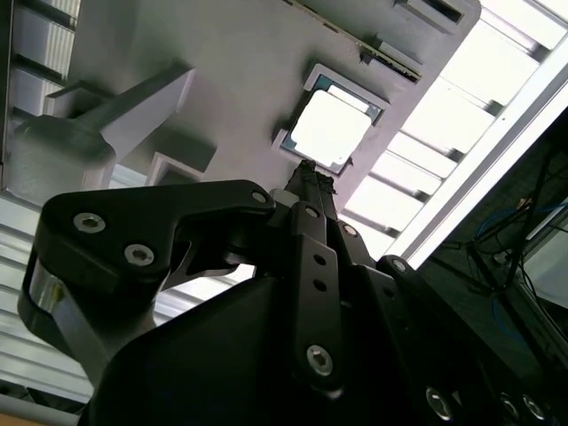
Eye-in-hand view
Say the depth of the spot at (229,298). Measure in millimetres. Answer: 77 mm
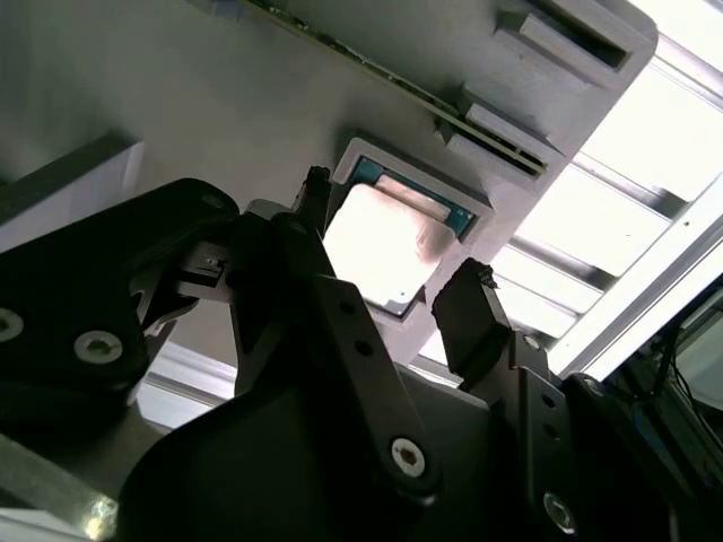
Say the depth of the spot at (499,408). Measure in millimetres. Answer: 95 mm
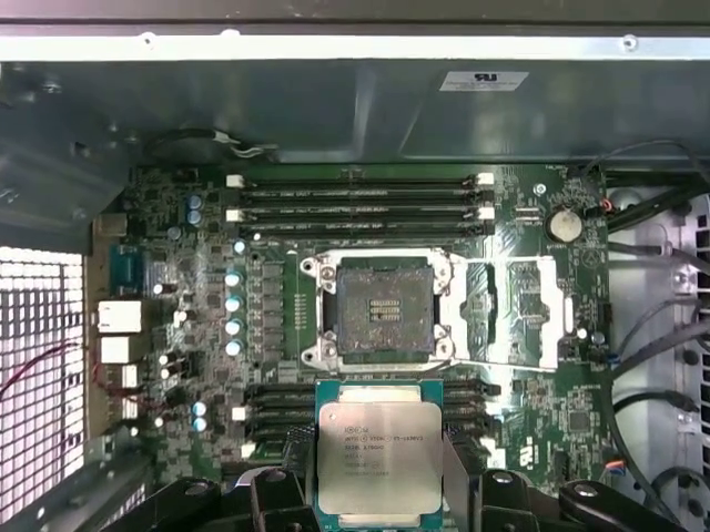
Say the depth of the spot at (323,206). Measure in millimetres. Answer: 270 mm
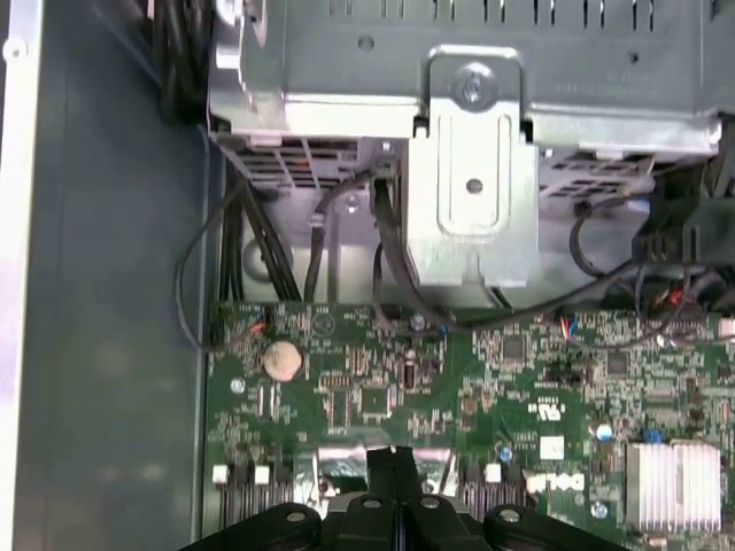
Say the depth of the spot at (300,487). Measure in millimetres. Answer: 238 mm
